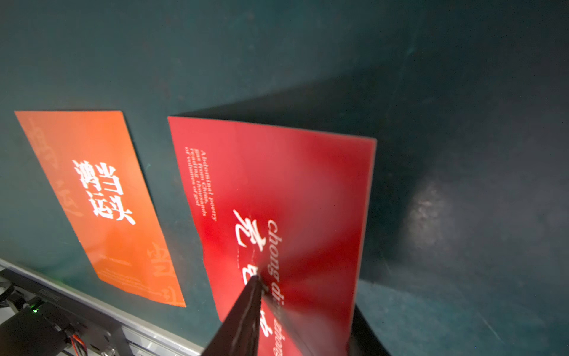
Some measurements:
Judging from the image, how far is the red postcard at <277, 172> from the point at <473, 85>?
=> 0.068 m
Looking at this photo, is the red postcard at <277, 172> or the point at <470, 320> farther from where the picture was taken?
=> The point at <470, 320>
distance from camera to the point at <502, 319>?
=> 0.089 m
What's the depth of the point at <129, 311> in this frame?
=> 0.199 m
